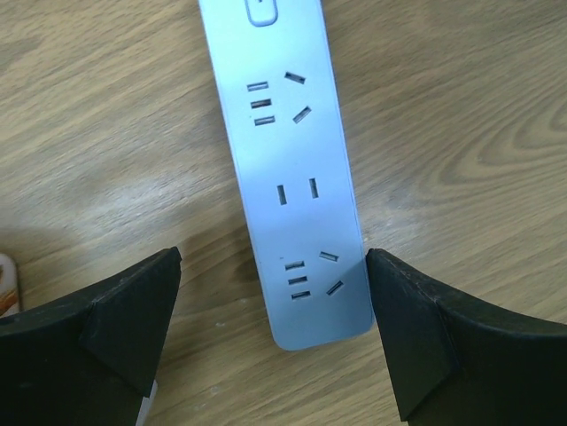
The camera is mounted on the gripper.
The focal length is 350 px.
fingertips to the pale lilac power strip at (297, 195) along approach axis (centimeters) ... 0.8
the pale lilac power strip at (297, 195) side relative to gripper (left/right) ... right
